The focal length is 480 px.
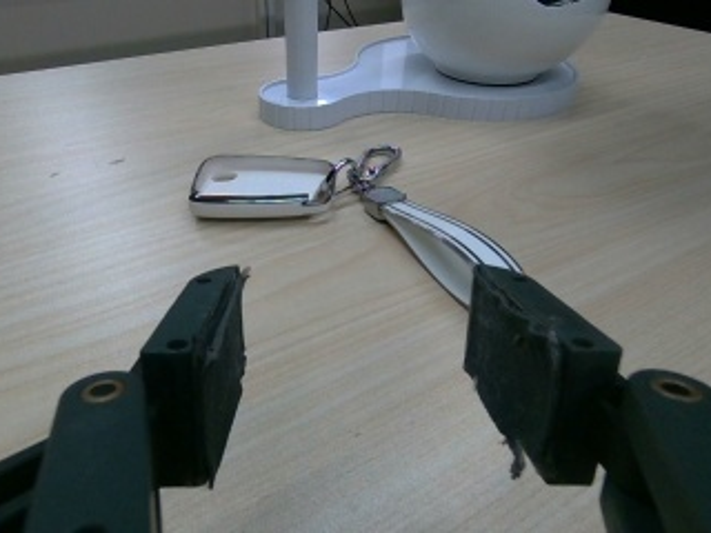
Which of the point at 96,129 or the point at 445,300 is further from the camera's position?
the point at 96,129

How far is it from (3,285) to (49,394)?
6.6cm

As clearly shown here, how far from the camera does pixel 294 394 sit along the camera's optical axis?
14.8 centimetres

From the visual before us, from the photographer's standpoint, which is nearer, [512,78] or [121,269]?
[121,269]

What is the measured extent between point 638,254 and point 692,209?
0.058 m

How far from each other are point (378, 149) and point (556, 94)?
0.471 ft

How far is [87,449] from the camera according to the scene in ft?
0.175

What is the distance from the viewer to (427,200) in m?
0.242

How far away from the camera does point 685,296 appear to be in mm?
198

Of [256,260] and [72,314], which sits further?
[256,260]

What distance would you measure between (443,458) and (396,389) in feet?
0.083

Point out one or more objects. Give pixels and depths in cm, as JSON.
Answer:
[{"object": "strap", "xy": [443, 236], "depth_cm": 18.7}, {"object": "key fob", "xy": [258, 185], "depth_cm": 21.9}]

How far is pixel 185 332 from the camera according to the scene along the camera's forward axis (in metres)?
0.072

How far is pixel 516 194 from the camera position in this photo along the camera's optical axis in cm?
25.2

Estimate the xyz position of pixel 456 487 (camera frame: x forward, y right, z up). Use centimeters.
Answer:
(12.9, 2.6, -5.8)

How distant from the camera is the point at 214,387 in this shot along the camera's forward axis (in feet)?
0.243

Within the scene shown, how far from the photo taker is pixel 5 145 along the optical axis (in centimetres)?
27.2

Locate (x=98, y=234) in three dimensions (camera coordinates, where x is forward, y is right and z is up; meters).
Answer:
(0.208, -0.116, 0.015)
